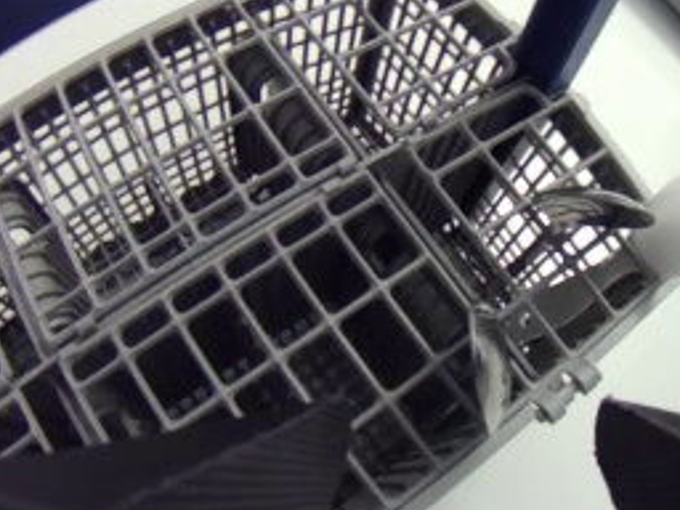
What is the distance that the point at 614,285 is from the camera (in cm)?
14.9

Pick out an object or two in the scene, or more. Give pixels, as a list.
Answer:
- basket (155,224)

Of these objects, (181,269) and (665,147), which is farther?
(665,147)

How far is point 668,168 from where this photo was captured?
30.3 centimetres

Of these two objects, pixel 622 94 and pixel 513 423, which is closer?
pixel 513 423

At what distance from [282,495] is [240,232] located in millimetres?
75

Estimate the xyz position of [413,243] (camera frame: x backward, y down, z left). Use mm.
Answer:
(-144, -3, -17)

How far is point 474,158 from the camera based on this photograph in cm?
15.6

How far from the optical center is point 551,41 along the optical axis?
14.2 cm

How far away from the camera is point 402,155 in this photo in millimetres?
153

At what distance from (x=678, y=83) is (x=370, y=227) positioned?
289mm

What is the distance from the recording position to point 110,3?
31.7 cm

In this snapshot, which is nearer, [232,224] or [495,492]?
[232,224]

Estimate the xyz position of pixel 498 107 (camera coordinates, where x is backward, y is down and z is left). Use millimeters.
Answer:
(-159, -41, -43)

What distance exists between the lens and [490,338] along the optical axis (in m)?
0.131

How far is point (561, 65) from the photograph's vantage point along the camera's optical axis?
147mm
